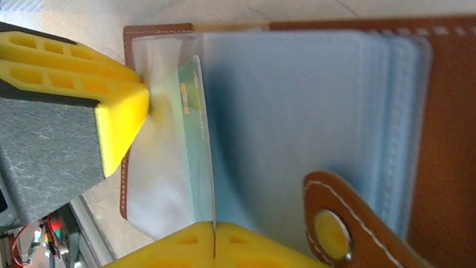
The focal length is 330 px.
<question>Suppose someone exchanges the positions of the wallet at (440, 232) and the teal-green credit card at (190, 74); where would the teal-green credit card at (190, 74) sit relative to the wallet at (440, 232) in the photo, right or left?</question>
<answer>right</answer>
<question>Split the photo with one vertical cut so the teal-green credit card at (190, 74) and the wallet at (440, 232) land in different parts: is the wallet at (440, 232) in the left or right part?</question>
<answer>right</answer>
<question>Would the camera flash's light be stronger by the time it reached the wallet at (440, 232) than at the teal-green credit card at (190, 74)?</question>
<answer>yes</answer>
